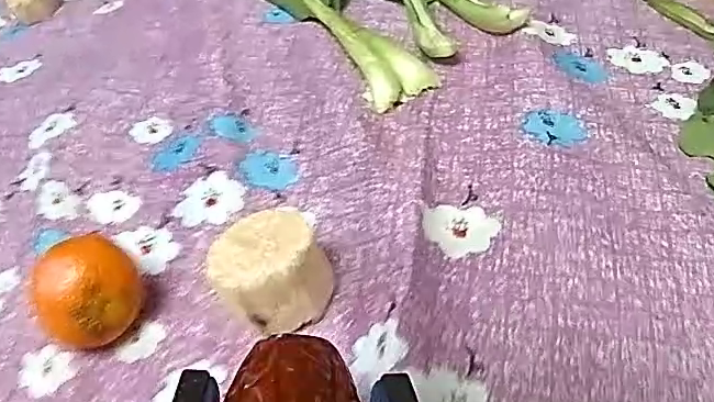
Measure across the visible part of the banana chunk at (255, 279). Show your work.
True span ~ 3.1 cm
Opposite edges: (218, 297), (323, 249)
Span in the image = sqrt((323 - 218)**2 + (297 - 249)**2) = 115 px
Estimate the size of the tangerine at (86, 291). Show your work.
True span ~ 3.3 cm
Opposite edges: (62, 242), (113, 344)
Span in the image = sqrt((113 - 62)**2 + (344 - 242)**2) = 114 px
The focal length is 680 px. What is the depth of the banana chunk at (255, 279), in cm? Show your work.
Depth = focal length * true span / span in the image = 680 * 3.1 / 115 = 18.3 cm
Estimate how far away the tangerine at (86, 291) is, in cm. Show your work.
Depth = focal length * true span / span in the image = 680 * 3.3 / 114 = 19.7 cm
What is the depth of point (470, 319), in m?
0.178
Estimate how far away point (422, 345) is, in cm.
16.8
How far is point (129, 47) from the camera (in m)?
0.341
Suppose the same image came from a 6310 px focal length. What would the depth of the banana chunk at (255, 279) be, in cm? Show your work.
Depth = focal length * true span / span in the image = 6310 * 3.1 / 115 = 170.1 cm
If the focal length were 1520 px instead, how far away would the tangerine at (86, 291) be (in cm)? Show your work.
Depth = focal length * true span / span in the image = 1520 * 3.3 / 114 = 44.0 cm
